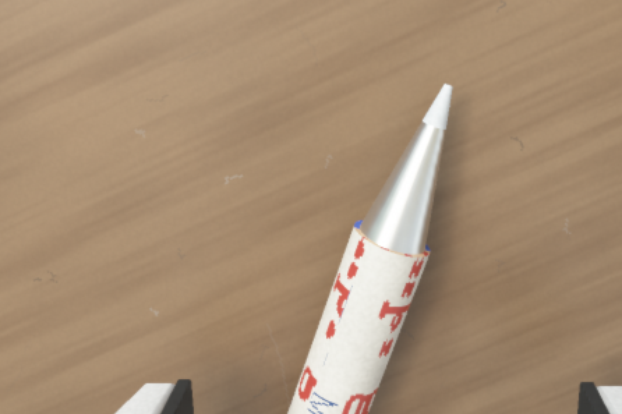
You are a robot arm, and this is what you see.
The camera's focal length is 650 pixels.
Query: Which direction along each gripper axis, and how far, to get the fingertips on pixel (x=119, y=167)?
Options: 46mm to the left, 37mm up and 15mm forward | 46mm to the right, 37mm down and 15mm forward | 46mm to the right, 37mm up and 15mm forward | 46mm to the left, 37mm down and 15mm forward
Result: 46mm to the left, 37mm up and 15mm forward
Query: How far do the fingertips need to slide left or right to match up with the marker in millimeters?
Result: 5mm to the left.
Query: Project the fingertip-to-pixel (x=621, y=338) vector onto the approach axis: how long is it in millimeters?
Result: 17mm.
